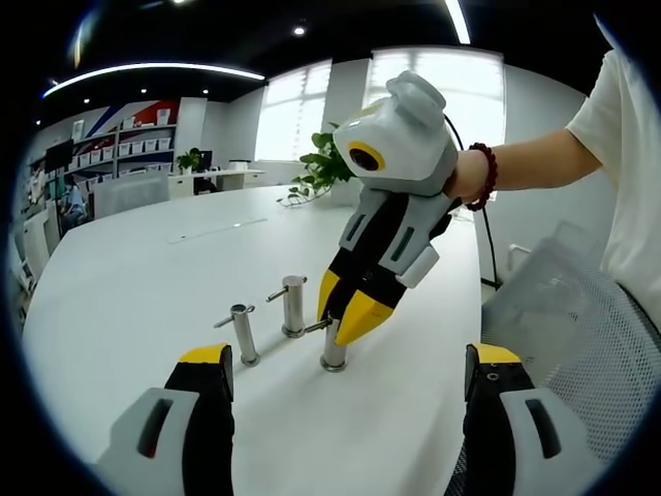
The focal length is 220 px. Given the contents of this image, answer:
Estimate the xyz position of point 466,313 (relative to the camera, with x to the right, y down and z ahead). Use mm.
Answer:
(183, 93, 288)

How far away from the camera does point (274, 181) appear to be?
3.597m

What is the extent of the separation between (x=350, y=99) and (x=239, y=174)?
196.7cm

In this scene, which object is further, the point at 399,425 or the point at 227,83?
the point at 227,83

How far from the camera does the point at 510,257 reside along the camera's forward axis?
4.538ft

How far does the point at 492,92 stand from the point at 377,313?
276.9 centimetres

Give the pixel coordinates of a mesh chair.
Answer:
[578,321]

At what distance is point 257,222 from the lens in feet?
1.860

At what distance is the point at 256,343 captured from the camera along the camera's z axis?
0.647ft

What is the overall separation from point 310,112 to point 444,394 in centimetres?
368.2

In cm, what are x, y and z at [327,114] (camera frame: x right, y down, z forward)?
(-25.1, -196.8, 267.0)

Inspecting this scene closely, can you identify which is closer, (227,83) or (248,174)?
(248,174)

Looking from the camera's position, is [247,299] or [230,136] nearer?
[247,299]

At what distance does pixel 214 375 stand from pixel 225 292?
8.98 inches

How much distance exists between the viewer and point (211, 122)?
384.9 cm

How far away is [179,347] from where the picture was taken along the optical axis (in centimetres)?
16.0

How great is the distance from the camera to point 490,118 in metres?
1.648

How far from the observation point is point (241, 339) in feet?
0.518
